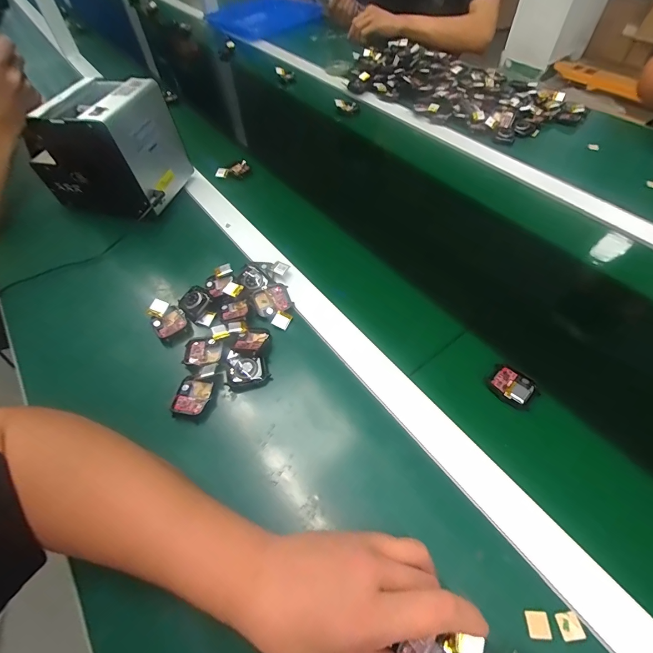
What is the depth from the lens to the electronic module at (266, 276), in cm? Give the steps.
Edges: (237, 282), (288, 265)
True span across the line of sight ≈ 6.8 cm
Span in pixels = √((288 - 237)² + (282 - 265)²) = 54 px
Focal length ≈ 350 px
Distance = focal length · true span / span in pixels = 350 · 6.8 / 54 = 44.1 cm
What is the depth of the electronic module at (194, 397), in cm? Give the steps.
Edges: (195, 378), (188, 416)
True span across the line of sight ≈ 4.0 cm
Span in pixels = √((195 - 188)² + (416 - 378)²) = 39 px
Distance = focal length · true span / span in pixels = 350 · 4.0 / 39 = 35.9 cm
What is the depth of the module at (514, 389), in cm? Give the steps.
Edges: (491, 374), (531, 400)
True span across the line of sight ≈ 5.0 cm
Span in pixels = √((531 - 491)² + (400 - 374)²) = 48 px
Distance = focal length · true span / span in pixels = 350 · 5.0 / 48 = 36.5 cm
